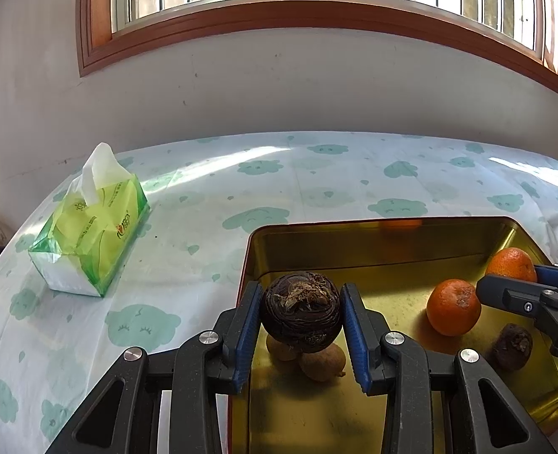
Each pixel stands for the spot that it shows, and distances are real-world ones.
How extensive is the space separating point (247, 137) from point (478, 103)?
61.0cm

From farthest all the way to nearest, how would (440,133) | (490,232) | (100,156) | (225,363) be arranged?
(440,133) → (100,156) → (490,232) → (225,363)

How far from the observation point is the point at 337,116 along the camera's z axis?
554 mm

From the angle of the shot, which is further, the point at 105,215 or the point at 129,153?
the point at 129,153

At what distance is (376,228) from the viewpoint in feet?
0.59

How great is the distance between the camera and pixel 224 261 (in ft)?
0.73

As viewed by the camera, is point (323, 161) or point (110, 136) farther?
point (110, 136)

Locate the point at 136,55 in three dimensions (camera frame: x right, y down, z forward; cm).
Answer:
(-36.7, -41.8, 46.4)

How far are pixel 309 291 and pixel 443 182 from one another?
1.043 ft

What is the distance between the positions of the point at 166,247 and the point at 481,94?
0.77 meters

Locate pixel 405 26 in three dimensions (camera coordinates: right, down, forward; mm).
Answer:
(271, -449, 393)

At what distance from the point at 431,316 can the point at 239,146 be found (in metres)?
0.39

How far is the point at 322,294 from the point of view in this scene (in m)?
0.10

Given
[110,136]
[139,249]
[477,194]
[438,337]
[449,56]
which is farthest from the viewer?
[110,136]

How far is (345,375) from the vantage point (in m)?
0.14

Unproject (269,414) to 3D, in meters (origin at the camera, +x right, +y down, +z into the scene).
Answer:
(-0.008, 0.109, 0.121)

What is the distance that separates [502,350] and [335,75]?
57.4 centimetres

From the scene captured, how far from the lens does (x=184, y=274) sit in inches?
8.38

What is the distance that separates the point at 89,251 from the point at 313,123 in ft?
1.75

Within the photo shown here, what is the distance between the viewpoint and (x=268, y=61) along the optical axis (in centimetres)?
48.8

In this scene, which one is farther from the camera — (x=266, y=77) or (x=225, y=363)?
(x=266, y=77)

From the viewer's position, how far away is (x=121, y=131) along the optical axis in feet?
1.94

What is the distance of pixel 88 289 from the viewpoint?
0.601ft
